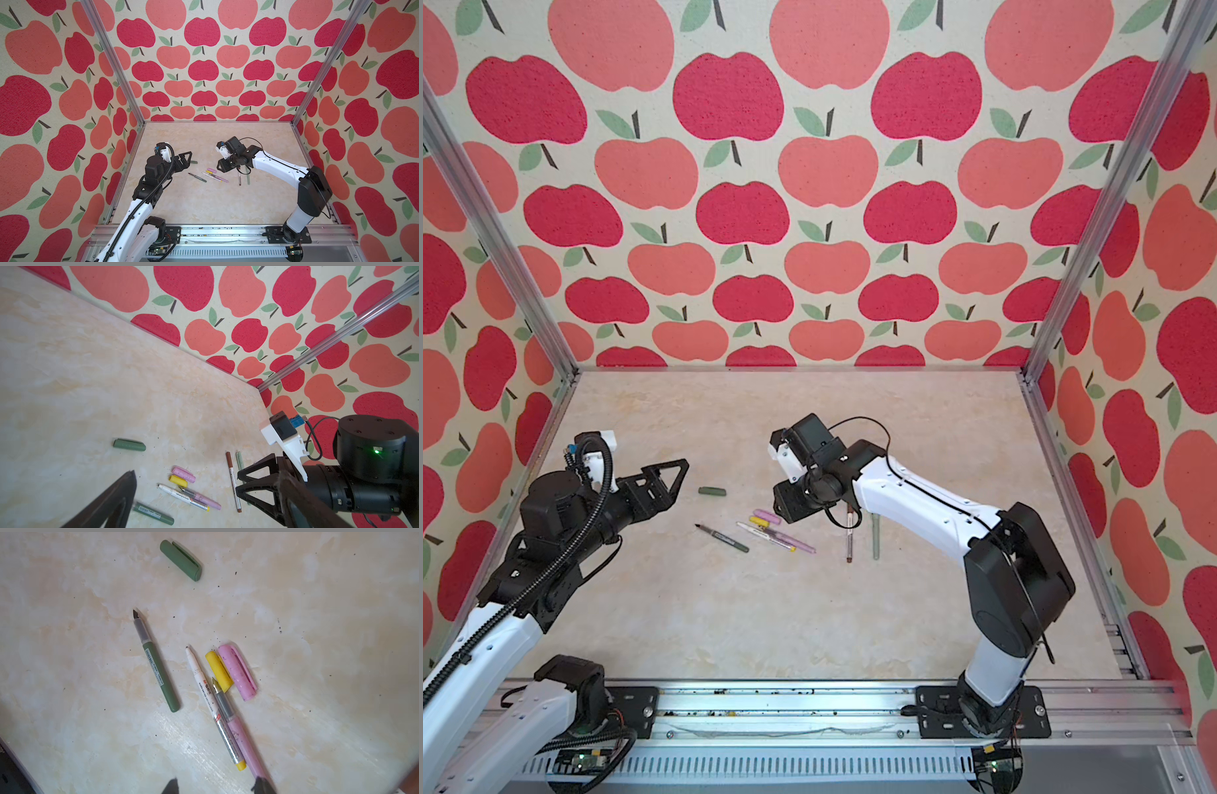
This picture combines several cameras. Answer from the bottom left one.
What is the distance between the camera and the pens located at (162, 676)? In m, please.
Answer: 0.228 metres.
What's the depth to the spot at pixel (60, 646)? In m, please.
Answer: 0.293 metres.
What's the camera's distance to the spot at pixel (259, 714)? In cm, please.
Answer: 19.8 centimetres.
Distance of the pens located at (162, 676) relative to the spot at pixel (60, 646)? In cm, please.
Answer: 17.3 centimetres.
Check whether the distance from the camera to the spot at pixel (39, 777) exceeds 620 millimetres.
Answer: No.
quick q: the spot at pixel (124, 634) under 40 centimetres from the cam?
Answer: Yes.
